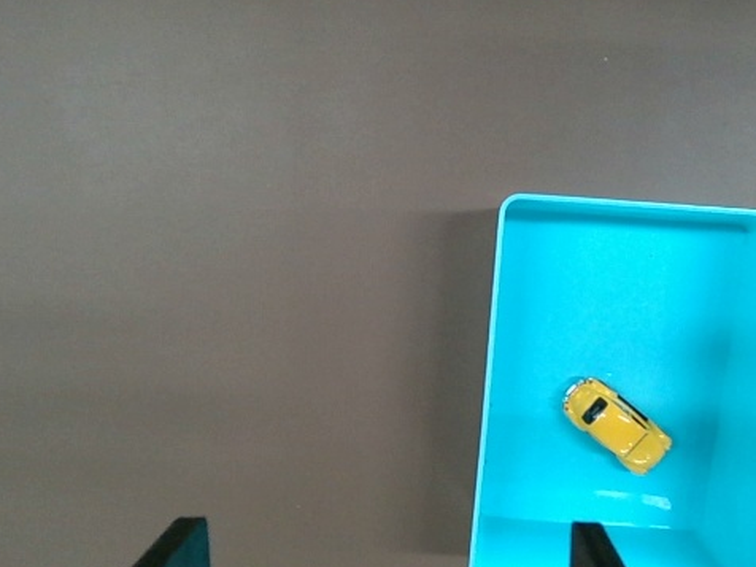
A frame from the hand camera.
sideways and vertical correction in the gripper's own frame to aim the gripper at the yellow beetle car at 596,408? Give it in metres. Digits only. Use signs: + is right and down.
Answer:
[0.156, 0.070]
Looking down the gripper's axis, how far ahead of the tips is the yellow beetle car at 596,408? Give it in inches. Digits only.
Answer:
14.7
